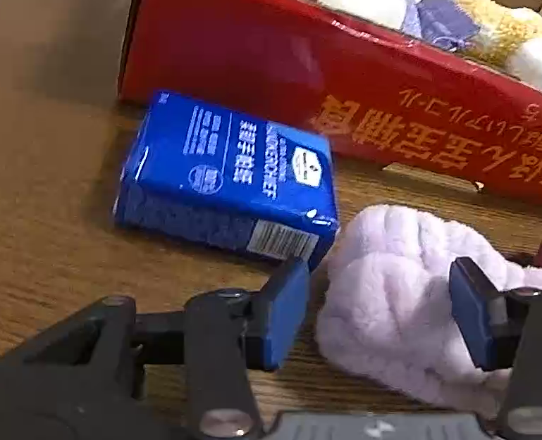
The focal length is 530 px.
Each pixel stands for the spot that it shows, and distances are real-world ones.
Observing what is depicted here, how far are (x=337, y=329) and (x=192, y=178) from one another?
2.52 inches

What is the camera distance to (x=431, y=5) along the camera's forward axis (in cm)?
36.6

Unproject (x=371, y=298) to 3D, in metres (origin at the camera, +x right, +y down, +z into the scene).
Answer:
(0.027, 0.022, 0.141)

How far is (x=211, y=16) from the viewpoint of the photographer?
7.24 inches

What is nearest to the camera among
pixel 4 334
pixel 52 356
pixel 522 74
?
pixel 52 356

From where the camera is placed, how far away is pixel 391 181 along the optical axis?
24.4 cm

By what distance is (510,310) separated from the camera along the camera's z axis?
0.330 ft

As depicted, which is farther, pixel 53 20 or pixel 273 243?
pixel 53 20

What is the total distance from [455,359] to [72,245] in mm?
121

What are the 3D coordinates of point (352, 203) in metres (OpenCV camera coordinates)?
(0.034, -0.007, 0.224)

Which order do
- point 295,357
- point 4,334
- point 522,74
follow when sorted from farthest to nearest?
1. point 522,74
2. point 295,357
3. point 4,334

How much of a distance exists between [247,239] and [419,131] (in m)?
0.101

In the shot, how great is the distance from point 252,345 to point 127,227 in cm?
9.1

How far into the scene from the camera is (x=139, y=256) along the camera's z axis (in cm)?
17.2

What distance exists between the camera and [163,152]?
0.168 meters

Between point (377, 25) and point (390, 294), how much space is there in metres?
0.110

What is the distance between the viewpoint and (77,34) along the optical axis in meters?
0.238

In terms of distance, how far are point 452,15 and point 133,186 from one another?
0.291 meters

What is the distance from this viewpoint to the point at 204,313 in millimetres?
101

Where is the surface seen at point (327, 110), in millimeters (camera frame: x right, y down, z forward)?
(23, -46, 218)

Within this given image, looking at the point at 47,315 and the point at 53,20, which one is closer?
the point at 47,315

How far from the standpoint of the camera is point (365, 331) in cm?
13.9

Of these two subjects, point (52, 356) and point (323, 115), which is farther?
point (323, 115)
